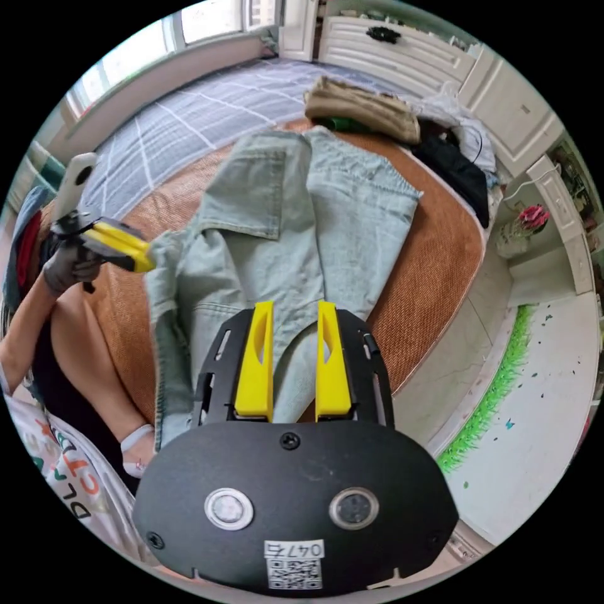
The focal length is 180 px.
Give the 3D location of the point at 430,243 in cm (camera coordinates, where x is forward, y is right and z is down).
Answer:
(25.1, 22.3, -11.2)

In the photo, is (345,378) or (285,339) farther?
(285,339)

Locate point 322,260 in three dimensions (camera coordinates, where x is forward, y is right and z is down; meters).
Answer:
(0.225, 0.024, -0.061)

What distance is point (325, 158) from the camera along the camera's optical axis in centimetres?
27.1

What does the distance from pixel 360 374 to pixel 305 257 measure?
6.89 inches

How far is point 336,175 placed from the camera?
0.264m

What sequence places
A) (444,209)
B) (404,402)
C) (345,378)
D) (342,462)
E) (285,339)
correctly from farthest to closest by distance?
(404,402)
(444,209)
(285,339)
(345,378)
(342,462)

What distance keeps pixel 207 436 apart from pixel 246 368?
34 millimetres

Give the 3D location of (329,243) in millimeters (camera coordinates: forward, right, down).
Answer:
(232, 35, -88)

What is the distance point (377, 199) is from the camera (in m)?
0.257

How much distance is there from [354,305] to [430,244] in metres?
0.195

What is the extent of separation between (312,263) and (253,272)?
75 mm

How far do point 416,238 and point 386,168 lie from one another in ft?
0.542

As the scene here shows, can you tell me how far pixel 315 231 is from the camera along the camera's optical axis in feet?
0.762

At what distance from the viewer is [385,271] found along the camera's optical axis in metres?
0.229

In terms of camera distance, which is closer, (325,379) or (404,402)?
(325,379)

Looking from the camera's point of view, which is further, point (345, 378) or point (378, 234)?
point (378, 234)

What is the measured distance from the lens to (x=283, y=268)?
0.215 meters

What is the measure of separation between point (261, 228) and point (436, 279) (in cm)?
28.3

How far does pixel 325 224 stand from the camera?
23.8 cm

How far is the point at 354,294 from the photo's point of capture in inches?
8.58

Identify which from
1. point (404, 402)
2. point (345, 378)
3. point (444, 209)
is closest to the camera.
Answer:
point (345, 378)

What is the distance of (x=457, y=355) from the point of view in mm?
651
